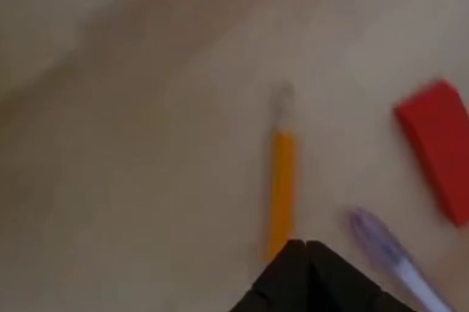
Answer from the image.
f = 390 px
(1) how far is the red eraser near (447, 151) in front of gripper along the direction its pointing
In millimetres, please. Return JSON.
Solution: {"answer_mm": 35}
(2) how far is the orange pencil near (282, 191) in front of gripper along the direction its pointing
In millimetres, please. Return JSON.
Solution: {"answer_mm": 20}
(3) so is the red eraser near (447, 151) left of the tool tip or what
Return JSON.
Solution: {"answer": false}
